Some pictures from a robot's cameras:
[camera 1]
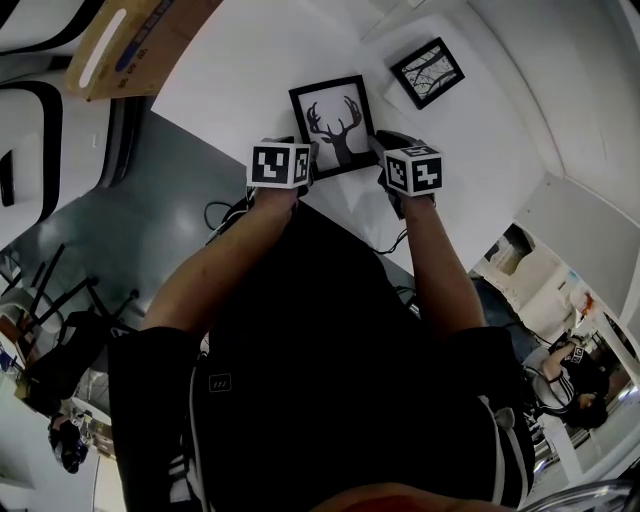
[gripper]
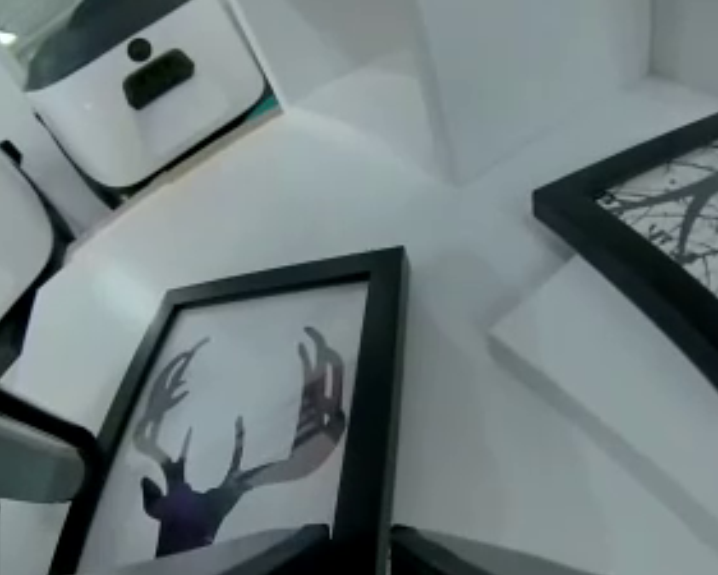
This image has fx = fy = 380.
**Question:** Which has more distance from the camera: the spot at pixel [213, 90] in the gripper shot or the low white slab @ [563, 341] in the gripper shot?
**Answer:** spot at pixel [213, 90] in the gripper shot

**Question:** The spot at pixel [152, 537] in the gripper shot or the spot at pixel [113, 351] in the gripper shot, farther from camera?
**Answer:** spot at pixel [113, 351] in the gripper shot

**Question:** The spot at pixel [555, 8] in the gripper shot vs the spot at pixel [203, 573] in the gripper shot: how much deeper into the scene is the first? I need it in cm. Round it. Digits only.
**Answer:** 13

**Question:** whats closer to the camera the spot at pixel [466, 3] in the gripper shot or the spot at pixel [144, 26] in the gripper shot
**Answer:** spot at pixel [466, 3] in the gripper shot

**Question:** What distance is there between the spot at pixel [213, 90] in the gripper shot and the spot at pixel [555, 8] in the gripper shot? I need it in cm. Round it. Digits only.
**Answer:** 88

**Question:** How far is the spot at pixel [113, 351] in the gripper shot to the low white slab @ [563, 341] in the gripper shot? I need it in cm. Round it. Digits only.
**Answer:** 27

